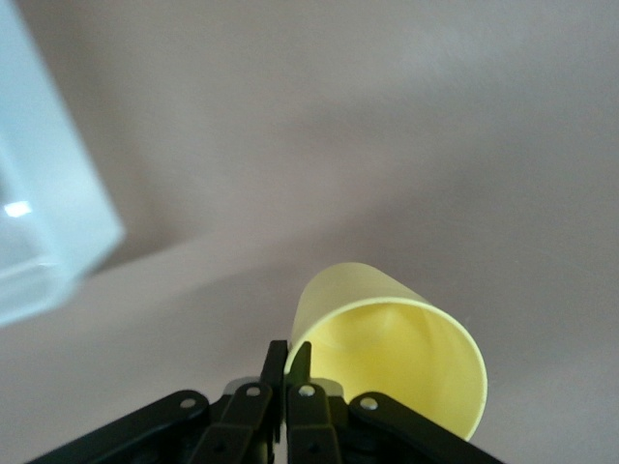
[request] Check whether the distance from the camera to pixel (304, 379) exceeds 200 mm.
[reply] no
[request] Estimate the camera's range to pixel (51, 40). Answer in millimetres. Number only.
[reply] 237
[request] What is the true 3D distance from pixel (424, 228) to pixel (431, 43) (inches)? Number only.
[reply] 5.3
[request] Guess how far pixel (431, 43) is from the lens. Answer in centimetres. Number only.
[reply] 26.2
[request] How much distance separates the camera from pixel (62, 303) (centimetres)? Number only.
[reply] 27.6
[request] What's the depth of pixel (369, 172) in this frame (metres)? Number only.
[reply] 0.279
